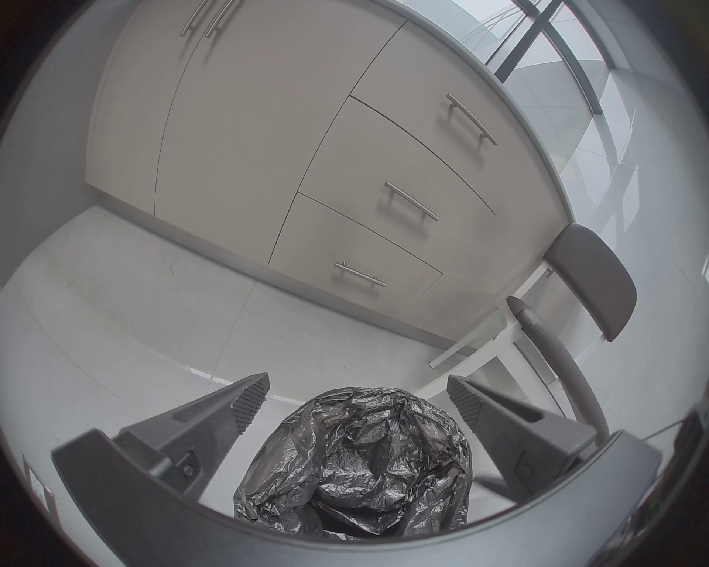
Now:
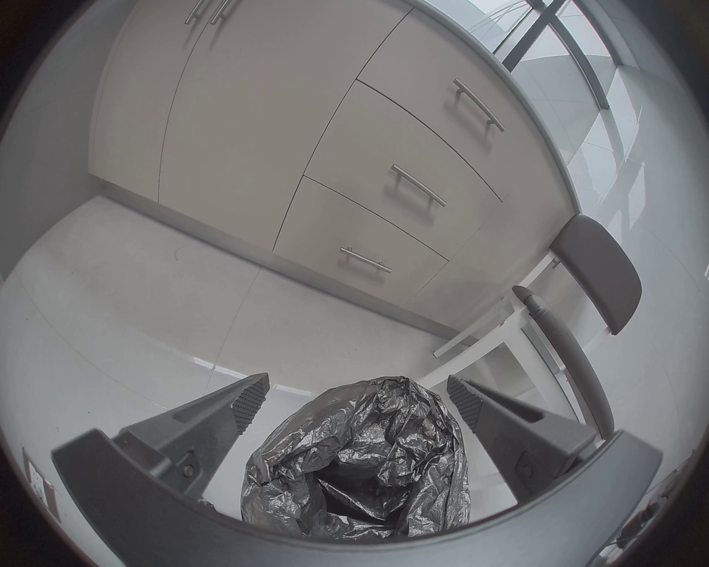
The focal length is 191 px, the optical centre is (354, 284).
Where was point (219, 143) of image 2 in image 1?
[214, 159]
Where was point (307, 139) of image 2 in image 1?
[301, 156]
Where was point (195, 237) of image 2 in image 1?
[191, 250]
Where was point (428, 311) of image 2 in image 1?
[423, 323]
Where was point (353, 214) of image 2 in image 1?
[347, 229]
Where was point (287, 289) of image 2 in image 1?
[282, 303]
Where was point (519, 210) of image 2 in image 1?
[512, 222]
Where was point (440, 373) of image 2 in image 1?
[437, 385]
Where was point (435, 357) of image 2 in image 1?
[432, 368]
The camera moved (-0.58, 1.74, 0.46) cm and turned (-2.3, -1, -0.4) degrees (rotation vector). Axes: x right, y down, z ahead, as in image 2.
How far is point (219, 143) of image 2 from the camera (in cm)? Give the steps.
In image 1: (214, 159)
Lens distortion: too large to triangulate
Estimated depth ~ 29.8 cm
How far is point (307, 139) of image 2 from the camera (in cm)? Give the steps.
In image 1: (301, 156)
Lens distortion: too large to triangulate
Estimated depth ~ 31.9 cm
